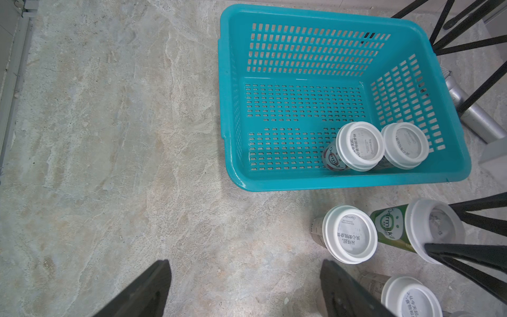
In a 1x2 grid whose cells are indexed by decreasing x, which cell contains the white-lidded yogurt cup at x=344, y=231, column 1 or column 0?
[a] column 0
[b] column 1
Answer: [a] column 0
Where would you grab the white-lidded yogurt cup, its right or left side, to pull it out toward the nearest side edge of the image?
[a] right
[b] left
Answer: [a] right
